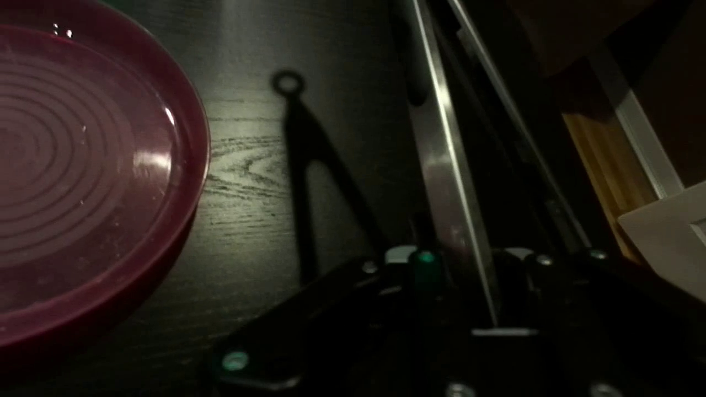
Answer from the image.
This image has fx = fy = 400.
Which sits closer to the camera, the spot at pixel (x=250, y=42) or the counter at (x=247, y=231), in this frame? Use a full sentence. Measured from the camera, the closer of the spot at pixel (x=250, y=42) and the counter at (x=247, y=231) is the counter at (x=247, y=231).
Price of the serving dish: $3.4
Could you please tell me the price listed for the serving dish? $3.4
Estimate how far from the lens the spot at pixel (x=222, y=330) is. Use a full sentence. In camera coordinates, the spot at pixel (x=222, y=330) has a depth of 202 millimeters.
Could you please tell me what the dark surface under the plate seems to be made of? Wood, or a wood-look material
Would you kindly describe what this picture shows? A dimly lit, dark wood-grain surface has a reddish-purple round dish on the left, long shiny metal pieces toward the right, a tong-shaped shadow between them, and dark gripper parts along the bottom.
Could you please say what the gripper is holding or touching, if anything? It seems to be holding or touching a long, shiny metal object, though the dim light makes it hard to be certain.
